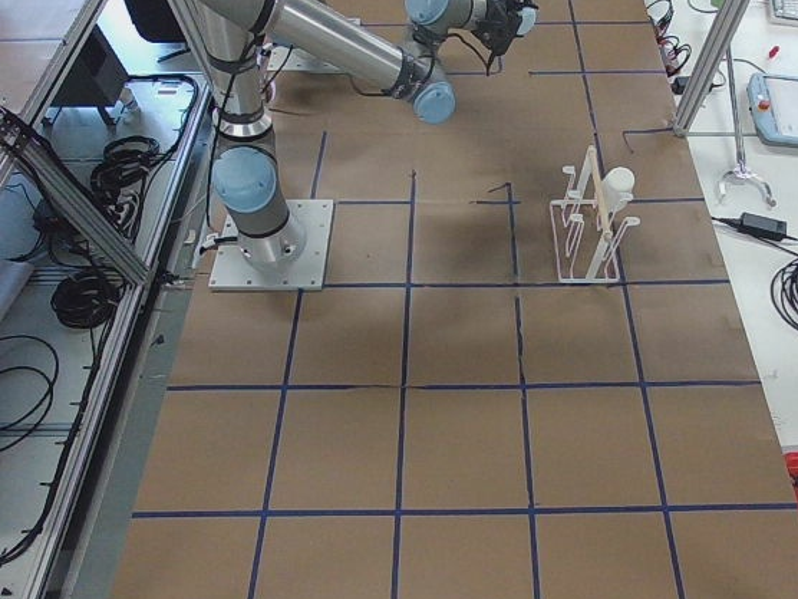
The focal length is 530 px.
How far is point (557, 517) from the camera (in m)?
0.94
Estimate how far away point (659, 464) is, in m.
0.98
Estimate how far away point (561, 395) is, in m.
1.05
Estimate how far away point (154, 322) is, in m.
2.06
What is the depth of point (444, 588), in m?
0.89
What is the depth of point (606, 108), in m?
1.46
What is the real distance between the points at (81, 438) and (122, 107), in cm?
153.4
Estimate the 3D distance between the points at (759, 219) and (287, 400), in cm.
120.1
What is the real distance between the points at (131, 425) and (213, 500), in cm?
114.6
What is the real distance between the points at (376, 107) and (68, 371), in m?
1.37
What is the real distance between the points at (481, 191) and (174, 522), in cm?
95.0
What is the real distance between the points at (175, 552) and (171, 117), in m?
2.16
